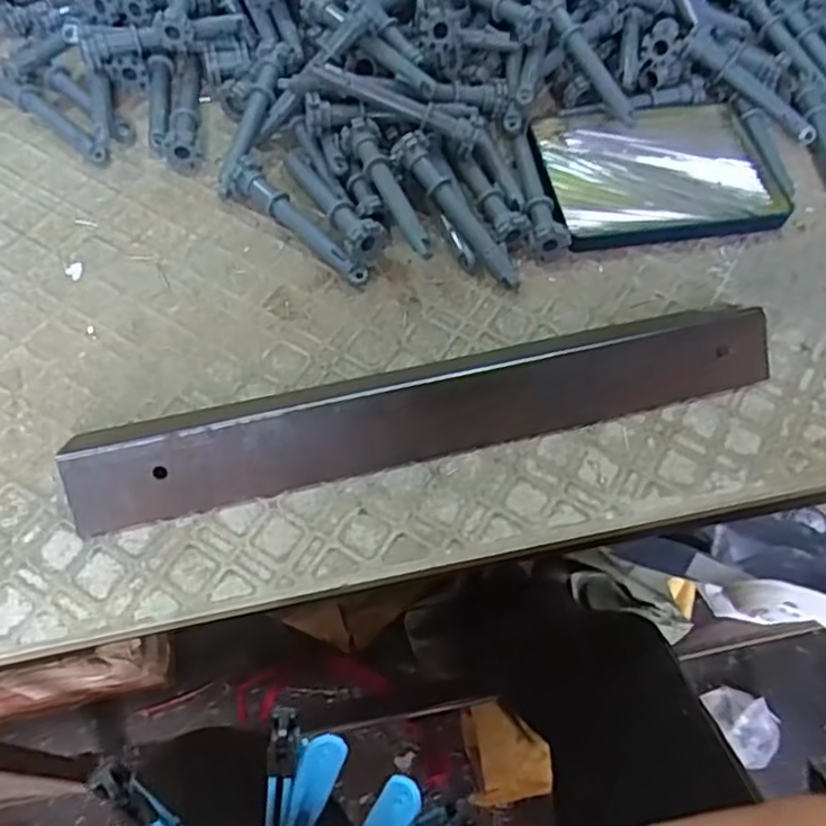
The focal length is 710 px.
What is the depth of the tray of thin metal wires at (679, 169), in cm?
40.9
